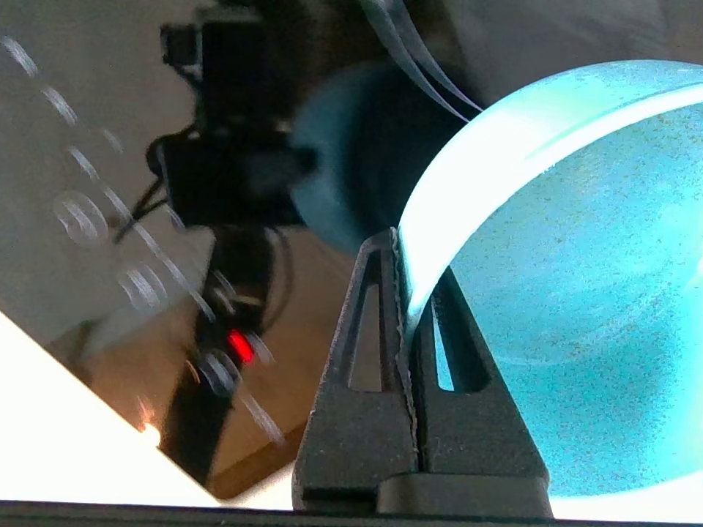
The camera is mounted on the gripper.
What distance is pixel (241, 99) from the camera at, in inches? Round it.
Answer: 6 in
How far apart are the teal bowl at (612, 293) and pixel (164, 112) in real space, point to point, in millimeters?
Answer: 161 mm
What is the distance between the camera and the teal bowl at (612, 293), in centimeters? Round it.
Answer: 16 cm
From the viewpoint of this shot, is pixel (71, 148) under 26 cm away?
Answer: Yes
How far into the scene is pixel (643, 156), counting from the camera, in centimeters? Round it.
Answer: 14 cm
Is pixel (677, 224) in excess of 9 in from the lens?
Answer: No
